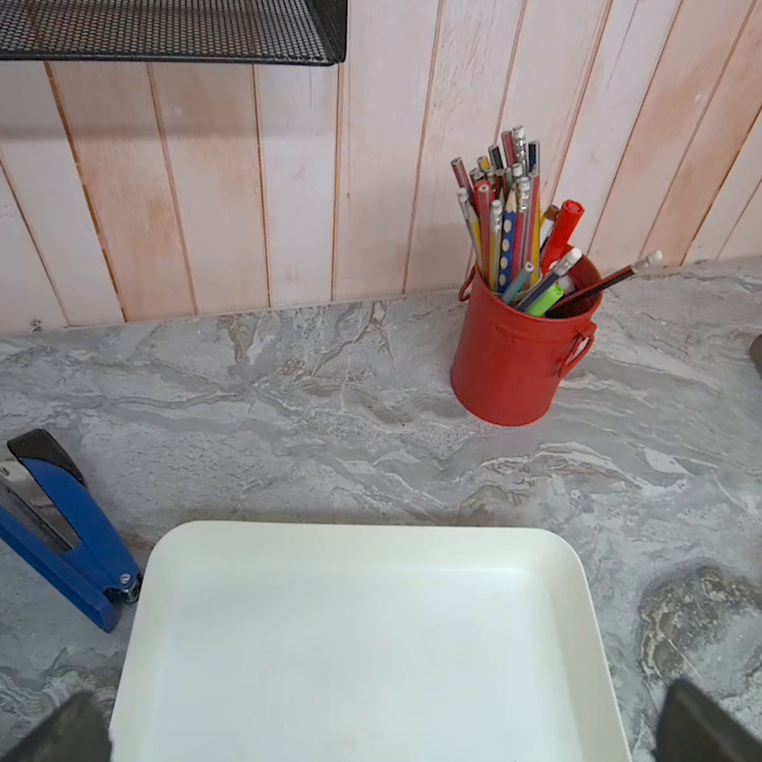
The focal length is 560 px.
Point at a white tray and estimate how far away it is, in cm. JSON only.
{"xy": [365, 717], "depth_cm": 32.1}
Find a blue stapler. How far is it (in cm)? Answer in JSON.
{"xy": [87, 563], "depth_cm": 34.0}
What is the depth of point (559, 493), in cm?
42.8
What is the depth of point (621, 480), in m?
0.440
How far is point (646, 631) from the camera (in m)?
0.369
